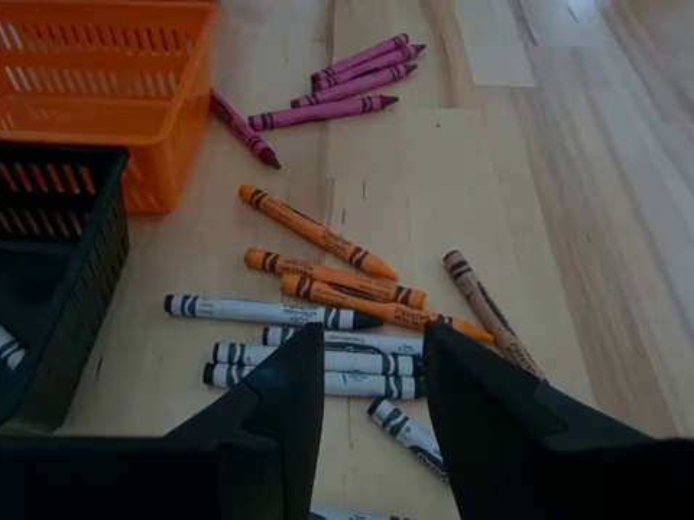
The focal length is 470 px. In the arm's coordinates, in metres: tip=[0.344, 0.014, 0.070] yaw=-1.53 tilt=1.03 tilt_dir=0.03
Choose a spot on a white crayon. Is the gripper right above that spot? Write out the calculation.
White crayon: pixel (380, 363)
Going straight down, the gripper lands at: (355, 447)
Offset right in the picture: about 0.010 m
Offset up in the picture: about 0.031 m
Picture right, in the arm's axes = (cos(yaw), sin(yaw)) = (cos(-1.53), sin(-1.53)) = (0.041, -0.999)
Picture up, in the arm's axes = (-sin(yaw), cos(yaw)) = (0.999, 0.041)
Move = offset right * picture right + offset up * picture up = 0.010 * (0.041, -0.999) + 0.031 * (0.999, 0.041) = (0.031, -0.009) m
Target = tip + move = (0.344, 0.014) + (0.031, -0.009) = (0.375, 0.005) m
Distance to move = sqrt(0.031^2 + (-0.009)^2) = 0.032 m
Lined up (within 0.02 m)? 0.032 >= 0.02, so no
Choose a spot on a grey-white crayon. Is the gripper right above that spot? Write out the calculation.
Grey-white crayon: pixel (388, 416)
Going straight down, the gripper lands at: (355, 447)
Offset right in the picture: about 0.012 m
Offset up in the picture: about 0.010 m
Picture right, in the arm's axes = (cos(yaw), sin(yaw)) = (cos(-1.53), sin(-1.53)) = (0.041, -0.999)
Picture up, in the arm's axes = (-sin(yaw), cos(yaw)) = (0.999, 0.041)
Move = offset right * picture right + offset up * picture up = 0.012 * (0.041, -0.999) + 0.010 * (0.999, 0.041) = (0.010, -0.012) m
Target = tip + move = (0.344, 0.014) + (0.010, -0.012) = (0.354, 0.002) m
Distance to move = sqrt(0.010^2 + (-0.012)^2) = 0.016 m
Lined up (within 0.02 m)? 0.016 < 0.02, so yes
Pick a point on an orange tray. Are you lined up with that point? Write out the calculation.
Orange tray: pixel (70, 72)
Going straight down, the gripper lands at: (355, 447)
Offset right in the picture: about -0.166 m
Offset up in the picture: about 0.206 m
Picture right, in the arm's axes = (cos(yaw), sin(yaw)) = (cos(-1.53), sin(-1.53)) = (0.041, -0.999)
Picture up, in the arm's axes = (-sin(yaw), cos(yaw)) = (0.999, 0.041)
Move = offset right * picture right + offset up * picture up = -0.166 * (0.041, -0.999) + 0.206 * (0.999, 0.041) = (0.199, 0.174) m
Target = tip + move = (0.344, 0.014) + (0.199, 0.174) = (0.543, 0.188) m
Distance to move = sqrt(0.199^2 + 0.174^2) = 0.264 m
Lined up (within 0.02 m)? 0.264 >= 0.02, so no
